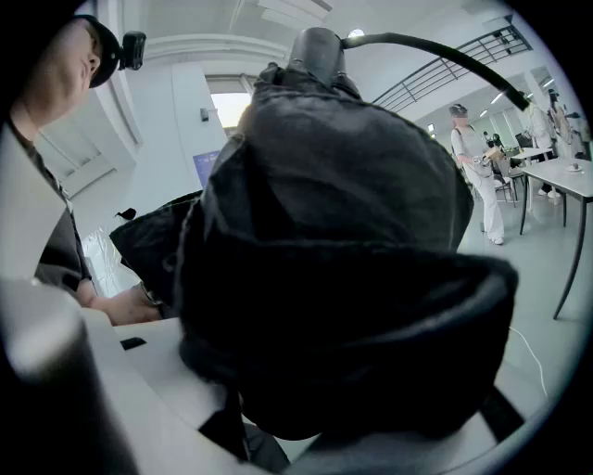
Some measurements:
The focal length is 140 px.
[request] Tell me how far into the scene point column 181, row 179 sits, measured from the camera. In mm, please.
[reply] 1098 mm.
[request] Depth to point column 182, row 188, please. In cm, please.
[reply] 110.0 cm.
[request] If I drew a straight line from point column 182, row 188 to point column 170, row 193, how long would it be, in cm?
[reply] 11.9 cm.
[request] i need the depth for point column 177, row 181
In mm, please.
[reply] 1079 mm.
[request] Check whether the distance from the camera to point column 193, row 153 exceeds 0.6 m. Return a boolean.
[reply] True
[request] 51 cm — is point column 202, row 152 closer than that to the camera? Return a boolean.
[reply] False
